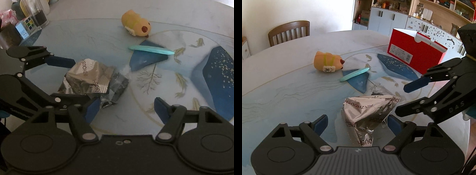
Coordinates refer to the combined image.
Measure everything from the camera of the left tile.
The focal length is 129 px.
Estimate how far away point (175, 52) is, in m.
0.253
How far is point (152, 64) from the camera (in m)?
0.241
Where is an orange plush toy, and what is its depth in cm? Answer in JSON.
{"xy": [136, 25], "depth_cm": 26.4}
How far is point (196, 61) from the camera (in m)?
0.234
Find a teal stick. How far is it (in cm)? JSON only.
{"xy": [151, 50], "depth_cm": 25.6}
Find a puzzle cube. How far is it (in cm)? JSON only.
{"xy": [26, 28], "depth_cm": 38.0}
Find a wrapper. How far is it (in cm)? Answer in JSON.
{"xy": [89, 76], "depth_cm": 17.9}
